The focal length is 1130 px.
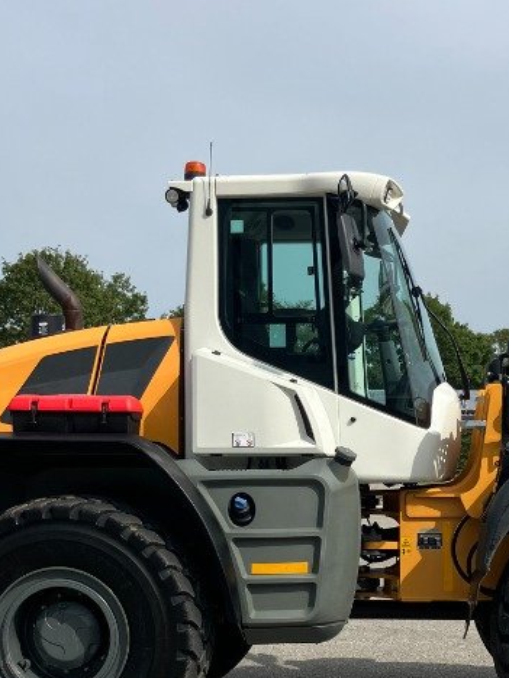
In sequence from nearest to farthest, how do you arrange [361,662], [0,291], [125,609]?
[125,609] < [361,662] < [0,291]

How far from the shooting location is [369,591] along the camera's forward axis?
5606 millimetres

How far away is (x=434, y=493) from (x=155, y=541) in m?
1.42

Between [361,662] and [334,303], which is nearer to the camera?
[334,303]

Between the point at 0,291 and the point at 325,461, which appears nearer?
the point at 325,461

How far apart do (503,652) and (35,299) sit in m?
38.5

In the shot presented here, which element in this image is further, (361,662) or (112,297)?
(112,297)

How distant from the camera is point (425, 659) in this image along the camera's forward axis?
7646mm

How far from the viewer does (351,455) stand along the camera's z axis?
17.5ft

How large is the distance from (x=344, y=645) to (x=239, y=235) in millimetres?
3954

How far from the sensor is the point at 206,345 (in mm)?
5471

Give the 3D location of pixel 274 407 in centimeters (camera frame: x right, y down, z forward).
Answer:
(10, 33, 533)

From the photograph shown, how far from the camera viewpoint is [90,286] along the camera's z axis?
4623 cm

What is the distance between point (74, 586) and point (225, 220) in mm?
1877

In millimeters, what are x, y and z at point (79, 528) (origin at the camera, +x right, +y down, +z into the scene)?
(-794, 862, 5151)

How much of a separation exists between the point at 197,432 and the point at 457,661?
3.32m

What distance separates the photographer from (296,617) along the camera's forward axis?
512cm

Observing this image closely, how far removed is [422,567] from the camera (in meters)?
5.51

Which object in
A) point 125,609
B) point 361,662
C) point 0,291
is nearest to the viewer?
point 125,609

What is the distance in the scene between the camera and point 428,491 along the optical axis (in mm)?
5550

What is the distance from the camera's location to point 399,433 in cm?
547

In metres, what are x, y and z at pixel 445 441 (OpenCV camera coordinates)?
(0.97, 0.52, 5.67)

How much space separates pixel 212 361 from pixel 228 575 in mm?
1017
